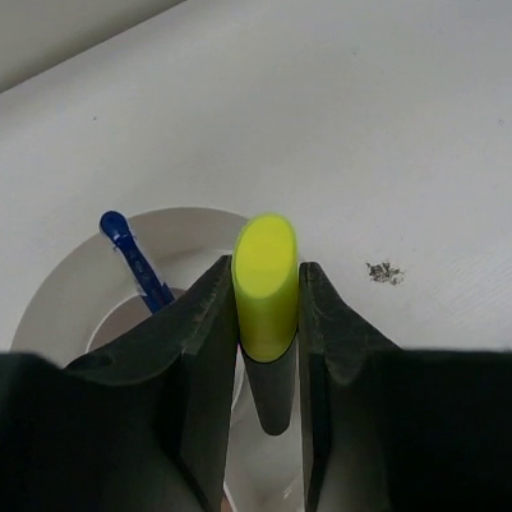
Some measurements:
How much is the width of the yellow-capped marker?

1.5 centimetres

So how long's the yellow-capped marker?

3.9 centimetres

How far away does the yellow-capped marker sit from the point where this was shot?

11.6 centimetres

